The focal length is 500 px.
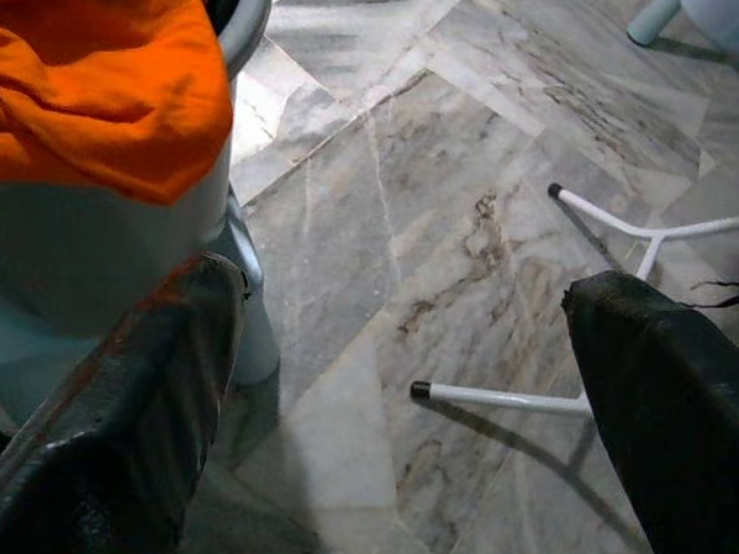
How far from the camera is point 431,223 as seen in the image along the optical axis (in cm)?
94.3

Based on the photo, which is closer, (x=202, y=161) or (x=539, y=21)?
(x=202, y=161)

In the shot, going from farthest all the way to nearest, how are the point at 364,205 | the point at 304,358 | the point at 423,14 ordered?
the point at 423,14
the point at 364,205
the point at 304,358

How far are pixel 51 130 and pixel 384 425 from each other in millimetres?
659

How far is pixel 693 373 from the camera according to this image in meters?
0.064

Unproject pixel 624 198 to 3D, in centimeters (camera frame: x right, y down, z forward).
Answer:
(55.5, -17.2, 108.2)

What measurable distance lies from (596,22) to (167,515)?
5.291 ft

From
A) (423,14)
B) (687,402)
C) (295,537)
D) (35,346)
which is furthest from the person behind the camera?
(423,14)

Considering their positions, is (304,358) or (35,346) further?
(304,358)

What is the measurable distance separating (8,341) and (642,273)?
3.036 feet

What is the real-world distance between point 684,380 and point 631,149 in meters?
1.269

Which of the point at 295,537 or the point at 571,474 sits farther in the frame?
the point at 571,474

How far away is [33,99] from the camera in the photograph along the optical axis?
0.190 metres

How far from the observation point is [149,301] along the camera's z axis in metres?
0.072

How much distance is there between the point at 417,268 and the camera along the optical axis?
894mm

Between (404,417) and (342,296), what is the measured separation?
21.9cm

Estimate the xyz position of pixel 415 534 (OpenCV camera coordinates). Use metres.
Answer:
(0.064, 0.364, 0.709)

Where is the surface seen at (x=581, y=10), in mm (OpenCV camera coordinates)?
(586, -737, 1364)

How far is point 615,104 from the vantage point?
121.6cm

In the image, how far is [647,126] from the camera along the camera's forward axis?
3.955ft

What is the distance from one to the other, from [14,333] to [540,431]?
0.730m

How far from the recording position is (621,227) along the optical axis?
0.933m

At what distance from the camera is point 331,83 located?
3.423ft
